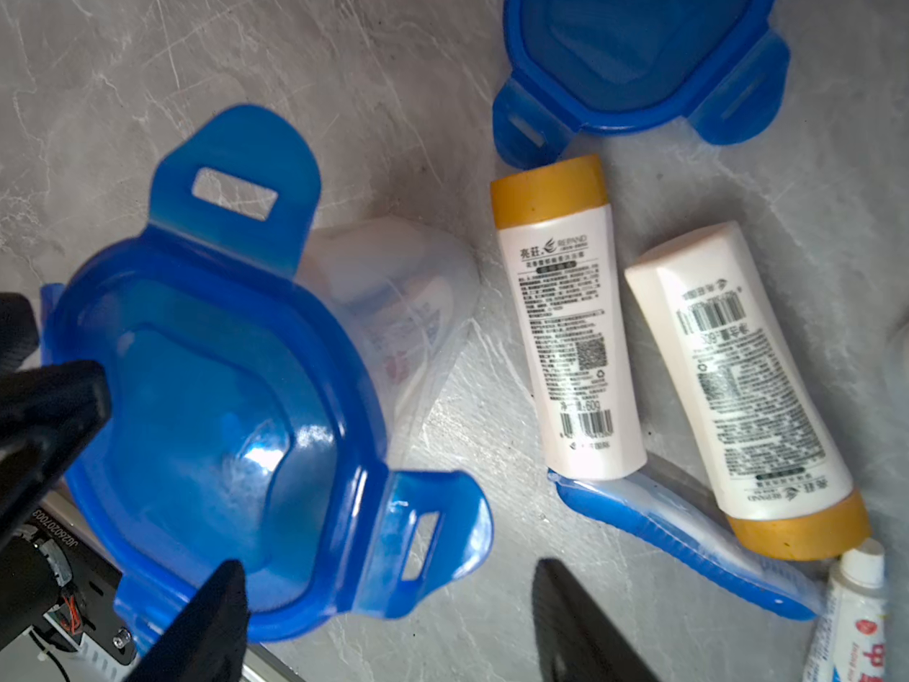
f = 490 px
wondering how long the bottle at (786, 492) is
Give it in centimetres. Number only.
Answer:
12.1
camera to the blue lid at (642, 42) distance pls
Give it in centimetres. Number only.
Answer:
17.0
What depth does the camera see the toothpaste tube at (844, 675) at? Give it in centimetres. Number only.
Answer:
19.1
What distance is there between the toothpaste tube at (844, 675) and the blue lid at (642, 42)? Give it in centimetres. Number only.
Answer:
24.1
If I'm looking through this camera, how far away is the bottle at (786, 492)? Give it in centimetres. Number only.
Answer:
17.4
